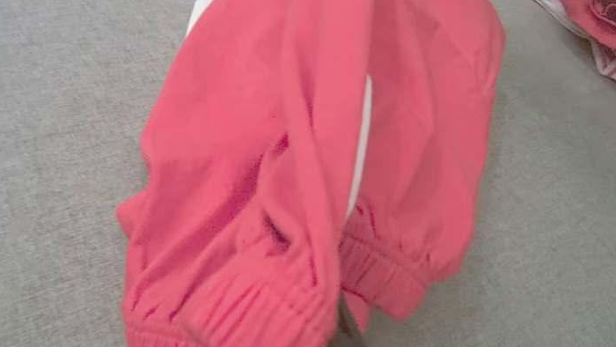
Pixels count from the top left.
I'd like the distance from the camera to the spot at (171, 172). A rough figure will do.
15cm
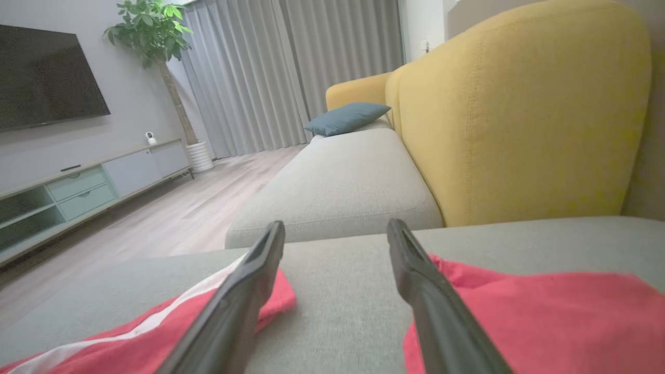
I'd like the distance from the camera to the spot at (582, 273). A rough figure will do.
21cm
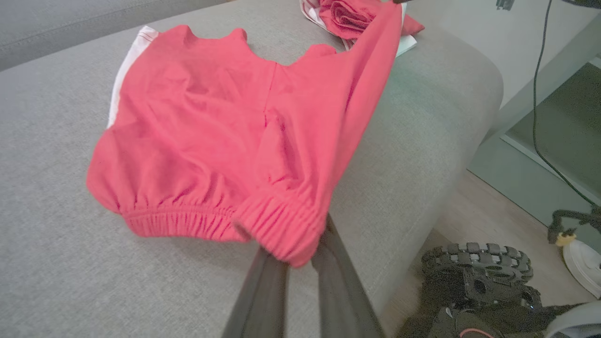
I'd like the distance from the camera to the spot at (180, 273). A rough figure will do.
17cm
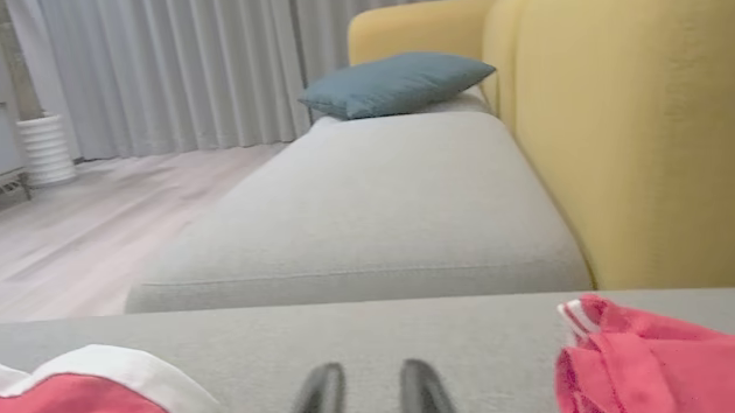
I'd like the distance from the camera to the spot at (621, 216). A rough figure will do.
60cm
